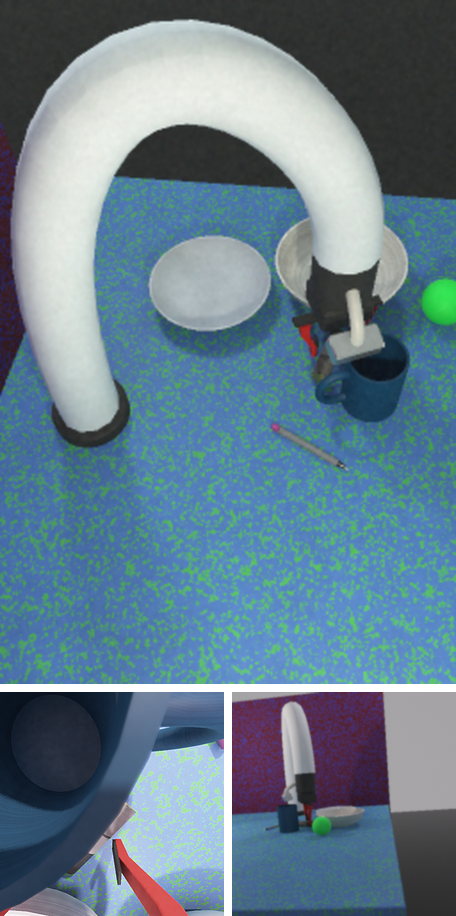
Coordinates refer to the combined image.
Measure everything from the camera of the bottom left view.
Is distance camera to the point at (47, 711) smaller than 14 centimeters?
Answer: Yes
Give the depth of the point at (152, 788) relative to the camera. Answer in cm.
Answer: 10.5 centimeters
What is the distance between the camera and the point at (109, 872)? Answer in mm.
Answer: 124 millimeters
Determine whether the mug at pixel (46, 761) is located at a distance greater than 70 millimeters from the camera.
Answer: Yes
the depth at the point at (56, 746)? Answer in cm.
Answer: 8.3 centimeters
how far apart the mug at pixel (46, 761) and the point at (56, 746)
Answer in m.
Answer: 0.013 meters
